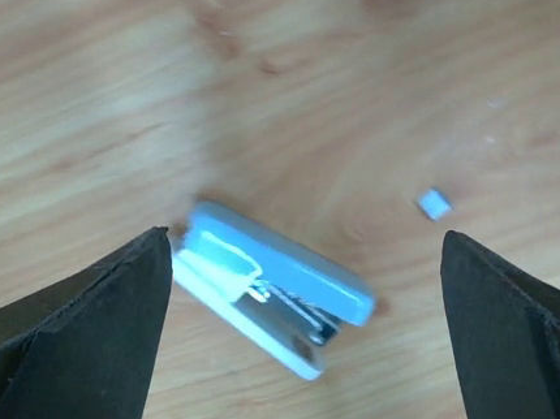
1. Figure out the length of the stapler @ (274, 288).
0.094 m.
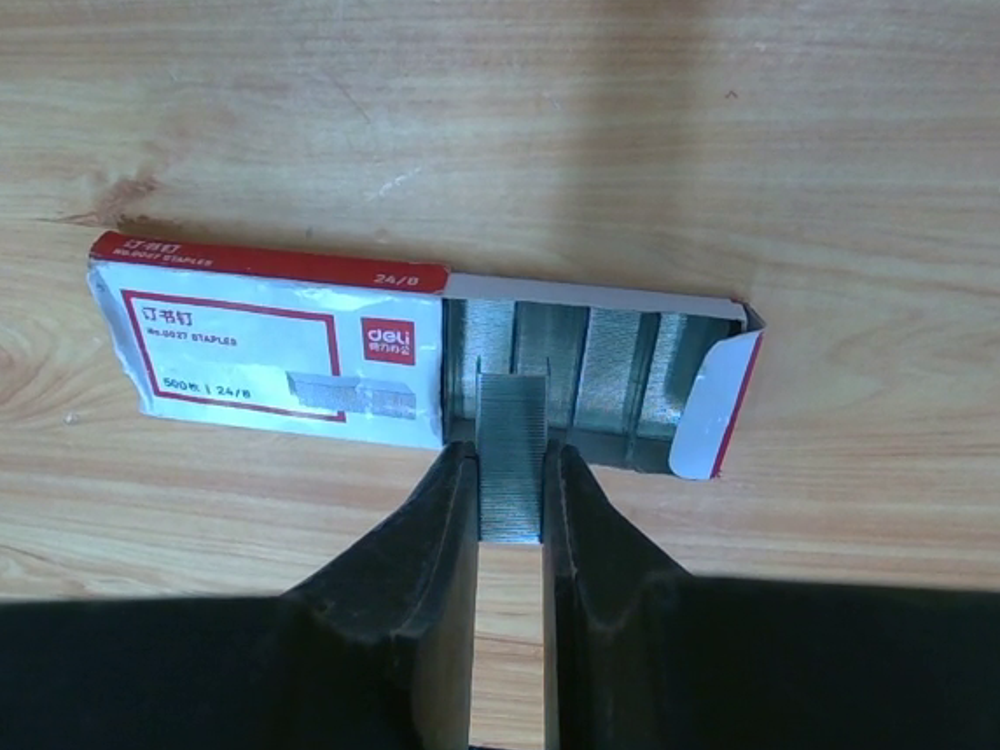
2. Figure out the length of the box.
0.124 m.
